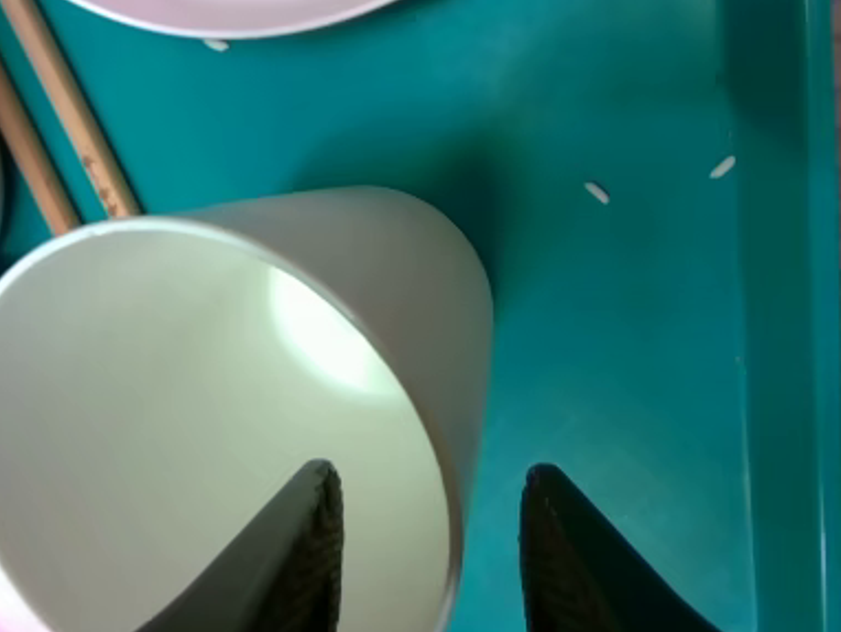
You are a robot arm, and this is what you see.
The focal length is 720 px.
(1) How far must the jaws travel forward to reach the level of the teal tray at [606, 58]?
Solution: ~8.1 cm
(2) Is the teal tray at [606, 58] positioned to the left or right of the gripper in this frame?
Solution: right
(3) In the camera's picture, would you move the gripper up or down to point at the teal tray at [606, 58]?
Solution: up
